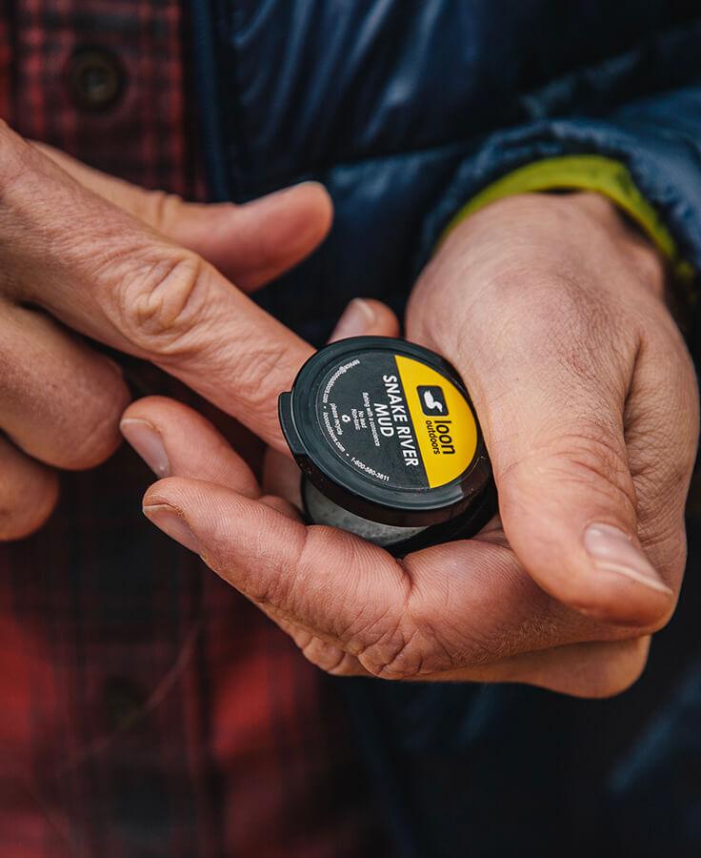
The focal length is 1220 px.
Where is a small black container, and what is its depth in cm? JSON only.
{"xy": [388, 443], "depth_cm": 21.6}
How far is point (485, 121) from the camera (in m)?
0.263
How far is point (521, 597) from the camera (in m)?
0.198
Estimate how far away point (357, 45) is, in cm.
24.2
